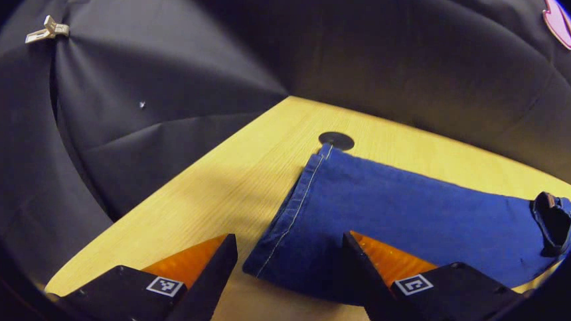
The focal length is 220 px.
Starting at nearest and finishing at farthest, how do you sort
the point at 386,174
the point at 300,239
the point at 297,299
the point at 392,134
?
the point at 297,299 → the point at 300,239 → the point at 386,174 → the point at 392,134

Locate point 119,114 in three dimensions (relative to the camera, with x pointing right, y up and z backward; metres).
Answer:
(-0.309, 0.087, -0.298)

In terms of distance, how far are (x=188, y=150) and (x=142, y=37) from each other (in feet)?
0.969

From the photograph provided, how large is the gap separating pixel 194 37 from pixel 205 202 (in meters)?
0.343

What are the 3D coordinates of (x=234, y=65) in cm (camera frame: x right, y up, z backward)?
(-10.4, 21.5, -38.1)

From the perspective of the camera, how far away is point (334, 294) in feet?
0.419

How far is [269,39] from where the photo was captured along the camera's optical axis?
318mm

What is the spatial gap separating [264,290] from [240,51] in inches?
16.78

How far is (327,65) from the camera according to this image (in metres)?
0.325

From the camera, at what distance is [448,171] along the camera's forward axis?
0.817 ft

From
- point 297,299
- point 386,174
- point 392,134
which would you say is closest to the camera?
point 297,299

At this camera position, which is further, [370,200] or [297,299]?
[370,200]

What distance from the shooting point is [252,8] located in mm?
270

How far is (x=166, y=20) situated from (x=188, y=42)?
0.233ft

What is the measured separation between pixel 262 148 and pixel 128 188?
1.075ft

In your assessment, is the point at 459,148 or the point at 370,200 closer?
the point at 370,200

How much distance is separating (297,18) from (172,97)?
0.960ft

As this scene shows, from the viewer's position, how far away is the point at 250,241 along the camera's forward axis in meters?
0.175

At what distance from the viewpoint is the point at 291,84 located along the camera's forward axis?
398 millimetres

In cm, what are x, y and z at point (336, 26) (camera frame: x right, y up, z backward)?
(7.8, 22.5, -25.2)

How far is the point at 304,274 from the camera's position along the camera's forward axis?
0.473 feet

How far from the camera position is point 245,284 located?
142 millimetres

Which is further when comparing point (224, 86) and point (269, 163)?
point (224, 86)
